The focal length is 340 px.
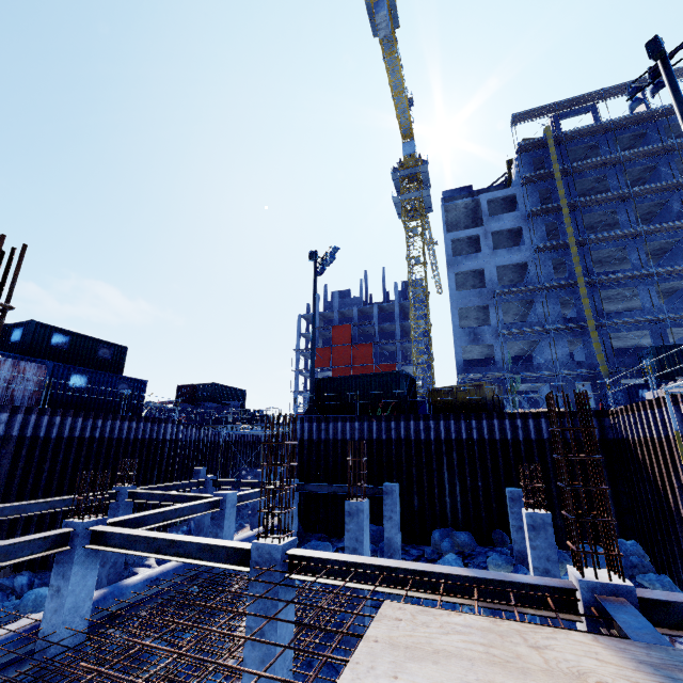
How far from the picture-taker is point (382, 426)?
18203 millimetres

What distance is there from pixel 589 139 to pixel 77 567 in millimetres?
48367

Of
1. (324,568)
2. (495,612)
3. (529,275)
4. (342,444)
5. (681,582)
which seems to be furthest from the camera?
(529,275)

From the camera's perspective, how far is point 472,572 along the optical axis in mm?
5102

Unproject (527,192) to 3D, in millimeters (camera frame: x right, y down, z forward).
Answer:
(19273, -15408, 35344)

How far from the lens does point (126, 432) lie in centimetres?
1911

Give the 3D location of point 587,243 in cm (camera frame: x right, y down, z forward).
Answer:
(2276, -903, 3159)

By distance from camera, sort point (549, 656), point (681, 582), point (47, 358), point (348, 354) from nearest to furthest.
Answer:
point (549, 656)
point (681, 582)
point (47, 358)
point (348, 354)

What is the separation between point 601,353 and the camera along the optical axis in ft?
87.3

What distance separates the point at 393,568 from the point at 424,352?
194 feet

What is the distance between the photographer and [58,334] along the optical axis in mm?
20703

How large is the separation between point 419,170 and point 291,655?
5832cm

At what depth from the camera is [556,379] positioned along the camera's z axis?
97.2ft

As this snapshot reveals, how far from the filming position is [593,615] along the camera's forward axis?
4055 millimetres

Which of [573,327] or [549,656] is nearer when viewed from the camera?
[549,656]

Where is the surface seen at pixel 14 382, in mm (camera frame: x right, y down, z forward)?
(-15759, 1980, 16453)

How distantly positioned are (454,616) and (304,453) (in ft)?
53.3

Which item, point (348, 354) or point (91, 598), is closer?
point (91, 598)

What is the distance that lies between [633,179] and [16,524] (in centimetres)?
5322

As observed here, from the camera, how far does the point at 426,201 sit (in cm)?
5312

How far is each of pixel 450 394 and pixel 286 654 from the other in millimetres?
15507

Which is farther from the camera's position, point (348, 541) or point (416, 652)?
point (348, 541)

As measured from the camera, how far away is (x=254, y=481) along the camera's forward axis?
1752 cm
